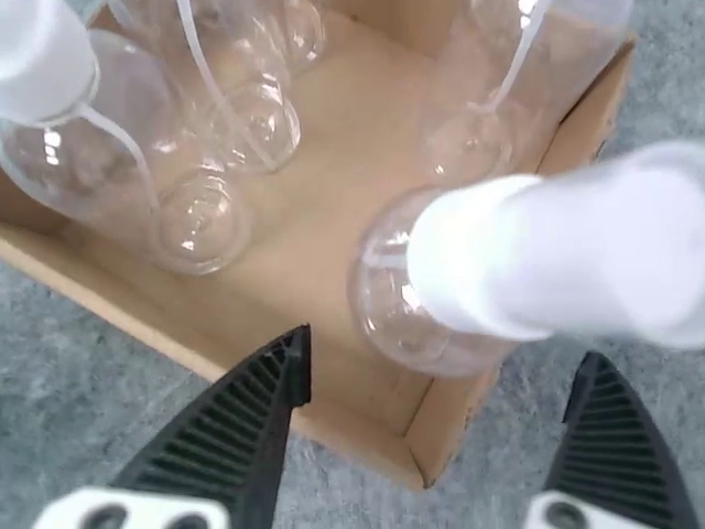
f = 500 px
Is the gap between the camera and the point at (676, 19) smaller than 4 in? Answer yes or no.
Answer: No
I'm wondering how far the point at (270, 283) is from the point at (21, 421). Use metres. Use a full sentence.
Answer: The direct distance between the point at (21, 421) and the point at (270, 283) works out to 0.104 m.
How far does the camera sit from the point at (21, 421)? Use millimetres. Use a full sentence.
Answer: Measured from the camera, the point at (21, 421) is 184 mm away.
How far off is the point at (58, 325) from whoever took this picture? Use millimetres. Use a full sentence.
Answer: From the viewpoint of this photo, the point at (58, 325) is 193 mm away.
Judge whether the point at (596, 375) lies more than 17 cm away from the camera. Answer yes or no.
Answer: No
